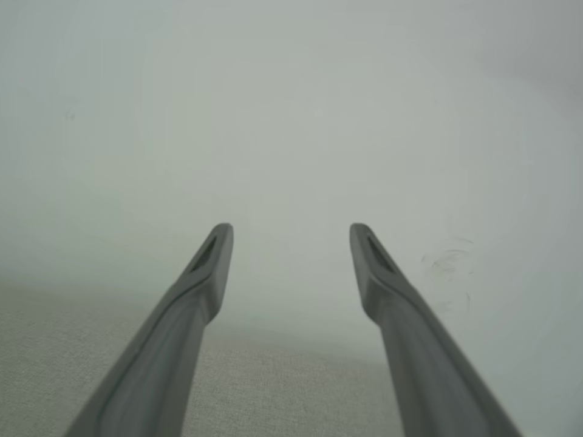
**Looking at this photo, what's the depth of pixel column 460, row 321? Tell me briefly.**
59.0cm.

**what depth is pixel column 257, row 335 at
Tell me briefly.**
62.2cm from the camera.

**More than 20cm between the camera and pixel column 211, row 124? Return a boolean.**
true

